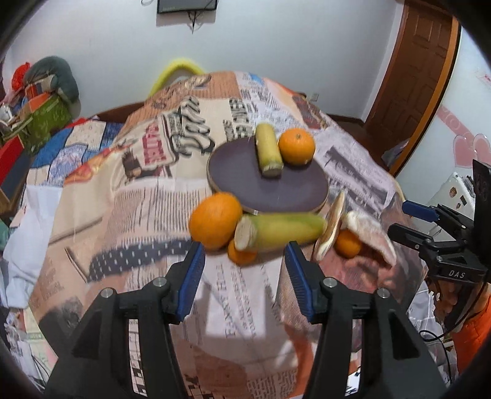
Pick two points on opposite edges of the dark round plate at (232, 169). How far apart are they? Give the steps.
Real span ≈ 18.7 cm
Edge pixels: (208, 159), (324, 202)
Span in the image = sqrt((324 - 208)^2 + (202 - 159)^2) = 124 px
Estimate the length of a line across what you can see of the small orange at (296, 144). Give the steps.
Real span ≈ 6.6 cm
Edge pixels: (291, 128), (303, 165)
Span in the image = sqrt((303 - 291)^2 + (165 - 128)^2) = 39 px
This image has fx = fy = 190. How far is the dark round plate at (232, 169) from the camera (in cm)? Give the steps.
Distance from the camera = focal length * real span / span in the image = 190 * 18.7 / 124 = 28.7 cm
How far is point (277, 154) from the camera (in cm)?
29.0
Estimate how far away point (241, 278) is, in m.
0.19
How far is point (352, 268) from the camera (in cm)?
19.9
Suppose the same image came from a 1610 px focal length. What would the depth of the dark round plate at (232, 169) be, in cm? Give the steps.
Distance from the camera = focal length * real span / span in the image = 1610 * 18.7 / 124 = 242.8 cm
